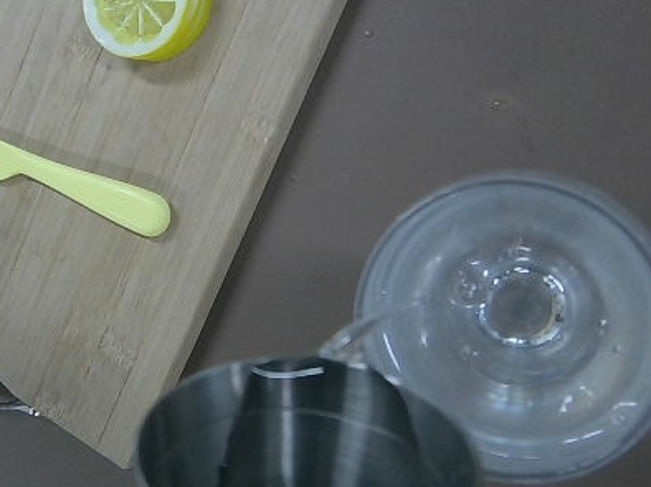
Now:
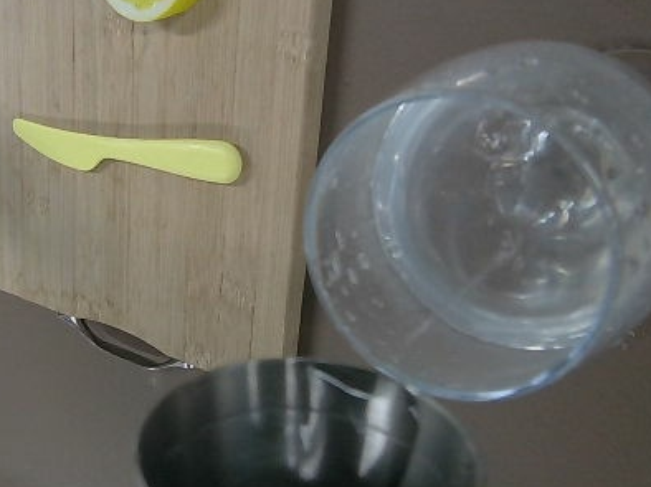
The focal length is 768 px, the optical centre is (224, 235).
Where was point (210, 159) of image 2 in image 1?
[137, 207]
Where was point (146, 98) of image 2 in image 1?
[87, 129]
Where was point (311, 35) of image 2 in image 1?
[277, 124]
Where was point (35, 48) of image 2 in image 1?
out of view
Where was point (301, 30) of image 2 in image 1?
[269, 116]
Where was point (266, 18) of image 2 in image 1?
[239, 95]
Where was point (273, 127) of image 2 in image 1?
[212, 197]
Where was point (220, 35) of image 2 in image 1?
[187, 95]
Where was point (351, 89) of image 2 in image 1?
[294, 186]
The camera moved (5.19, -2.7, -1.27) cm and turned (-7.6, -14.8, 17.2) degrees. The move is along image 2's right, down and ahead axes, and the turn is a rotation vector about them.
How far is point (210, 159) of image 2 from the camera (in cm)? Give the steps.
In image 1: (137, 207)
Lens distortion: small
Without the rotation = (137, 207) rotated by (7.6, 14.8, -17.2) degrees = (314, 102)
Parallax in x = 314 - 210 = 104 px
Pixels from centre = 314 - 224 = 90 px
Depth = (focal length * move right - pixels from centre * move ahead) / parallax = (768 * 5.19 - 90 * (-1.27)) / 104 = (3985.92 - (-114.3)) / 104 = 4100.22 / 104 = 39.4 cm
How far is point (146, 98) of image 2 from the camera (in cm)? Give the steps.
In image 1: (87, 129)
Lens distortion: small
Without the rotation = (87, 129) rotated by (7.6, 14.8, -17.2) degrees = (243, 43)
Parallax in x = 243 - 146 = 97 px
Pixels from centre = 243 - 224 = 19 px
Depth = (focal length * move right - pixels from centre * move ahead) / parallax = (768 * 5.19 - 19 * (-1.27)) / 97 = (3985.92 - (-24.13)) / 97 = 4010.05 / 97 = 41.3 cm
